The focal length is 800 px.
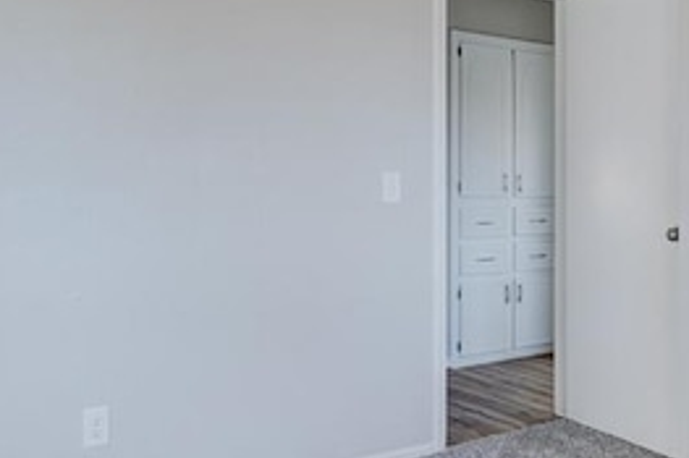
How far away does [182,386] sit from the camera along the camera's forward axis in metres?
2.77

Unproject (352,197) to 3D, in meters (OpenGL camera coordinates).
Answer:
(0.04, 0.12, -3.08)

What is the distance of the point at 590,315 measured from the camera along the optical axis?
352 centimetres

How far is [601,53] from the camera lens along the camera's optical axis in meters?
3.38

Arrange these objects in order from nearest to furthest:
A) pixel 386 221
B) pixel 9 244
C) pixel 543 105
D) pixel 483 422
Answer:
pixel 9 244 < pixel 386 221 < pixel 483 422 < pixel 543 105

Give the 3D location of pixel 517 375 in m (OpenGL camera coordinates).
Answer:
(1.04, -0.87, -4.69)

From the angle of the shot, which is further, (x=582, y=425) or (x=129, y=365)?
(x=582, y=425)

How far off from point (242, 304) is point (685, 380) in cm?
164

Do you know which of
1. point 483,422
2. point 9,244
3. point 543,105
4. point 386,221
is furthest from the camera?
point 543,105

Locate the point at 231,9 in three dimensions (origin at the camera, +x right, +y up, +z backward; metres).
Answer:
(-0.37, 0.76, -2.83)

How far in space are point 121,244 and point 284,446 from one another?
937 mm

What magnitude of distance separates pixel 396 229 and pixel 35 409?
1.41 meters

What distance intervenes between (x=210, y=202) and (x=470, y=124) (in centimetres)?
259

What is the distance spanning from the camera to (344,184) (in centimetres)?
306

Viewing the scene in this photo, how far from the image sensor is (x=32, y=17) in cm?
250

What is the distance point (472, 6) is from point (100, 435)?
349cm

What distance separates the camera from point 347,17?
10.0ft

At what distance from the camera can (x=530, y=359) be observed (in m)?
5.13

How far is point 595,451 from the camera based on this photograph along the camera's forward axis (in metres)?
3.21

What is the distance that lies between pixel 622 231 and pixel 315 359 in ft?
4.60

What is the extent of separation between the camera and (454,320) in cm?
499

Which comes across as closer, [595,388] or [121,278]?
[121,278]

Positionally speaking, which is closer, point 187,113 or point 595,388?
point 187,113
